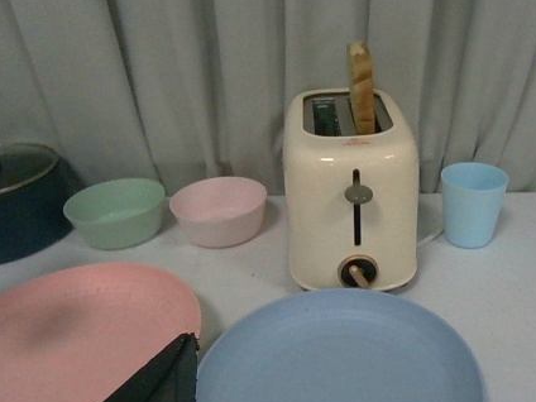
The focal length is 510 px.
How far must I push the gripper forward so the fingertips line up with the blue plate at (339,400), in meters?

0.203

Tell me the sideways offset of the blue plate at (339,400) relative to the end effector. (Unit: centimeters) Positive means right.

-1.1

